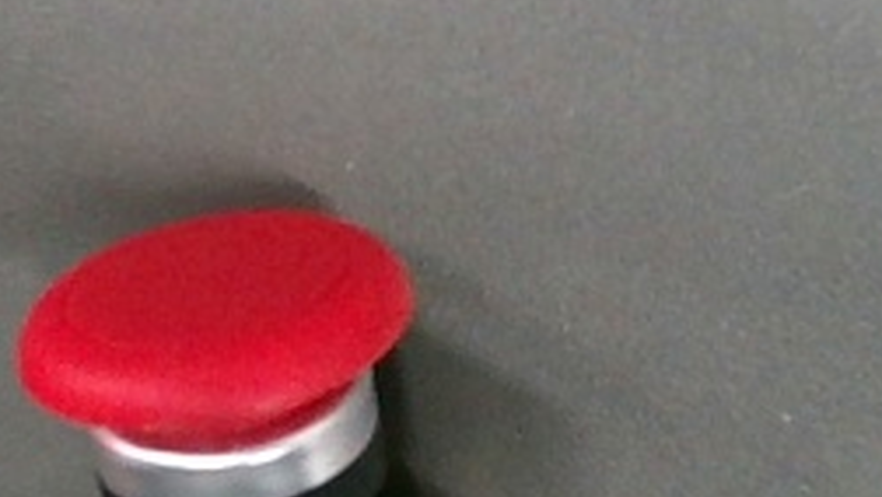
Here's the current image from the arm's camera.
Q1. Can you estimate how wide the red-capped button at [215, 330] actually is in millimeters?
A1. 37

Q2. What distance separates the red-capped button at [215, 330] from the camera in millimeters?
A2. 121

